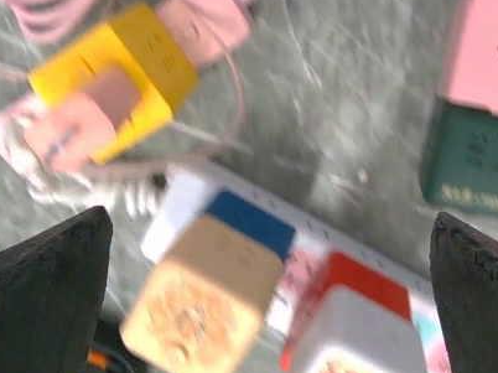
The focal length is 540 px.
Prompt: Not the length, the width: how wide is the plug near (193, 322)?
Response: approx. 5.3 cm

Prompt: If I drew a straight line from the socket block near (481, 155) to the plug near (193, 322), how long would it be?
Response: approx. 17.0 cm

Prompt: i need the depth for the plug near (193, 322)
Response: approx. 24.3 cm

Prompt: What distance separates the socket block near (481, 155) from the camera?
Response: approx. 28.6 cm

